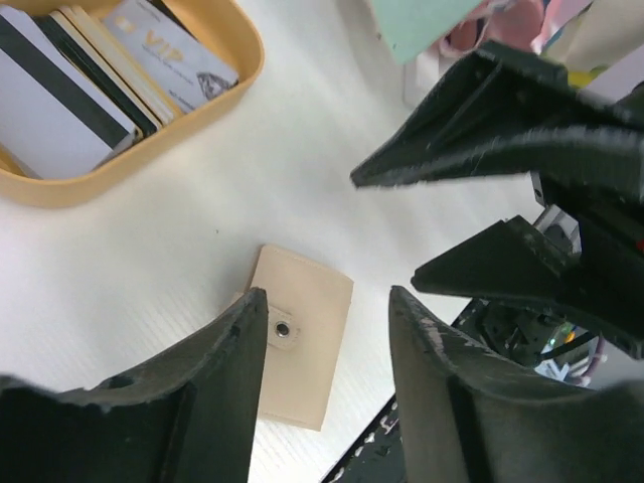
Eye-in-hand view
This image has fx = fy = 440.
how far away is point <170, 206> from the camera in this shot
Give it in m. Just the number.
0.279
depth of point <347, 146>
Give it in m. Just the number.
0.372
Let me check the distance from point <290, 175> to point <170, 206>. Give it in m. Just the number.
0.094
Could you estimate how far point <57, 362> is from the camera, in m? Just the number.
0.227
